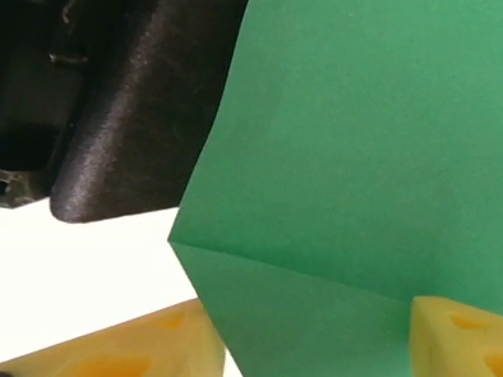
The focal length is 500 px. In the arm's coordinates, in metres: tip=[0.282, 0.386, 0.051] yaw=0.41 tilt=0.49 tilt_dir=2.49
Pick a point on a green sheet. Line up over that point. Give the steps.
Green sheet: at (361, 162)
Going straight down, the gripper lands at: (320, 319)
Offset right in the image ≈ 0.007 m
Offset up in the image ≈ 0.030 m
Image right, in the arm's axes = (cos(yaw), sin(yaw)) = (cos(0.41), sin(0.41)) = (0.917, 0.399)
Image up, in the arm's axes = (-sin(yaw), cos(yaw)) = (-0.399, 0.917)
Move = offset right × image right + offset up × image up = 0.007 × (0.917, 0.399) + 0.030 × (-0.399, 0.917) = (-0.006, 0.030) m
New position = tip + move = (0.282, 0.386) + (-0.006, 0.030) = (0.276, 0.416) m
Length of the move = √((-0.006)² + 0.030²) = 0.031 m
Lined up to begin with (within 0.02 m)? 0.031 ≥ 0.02, so no
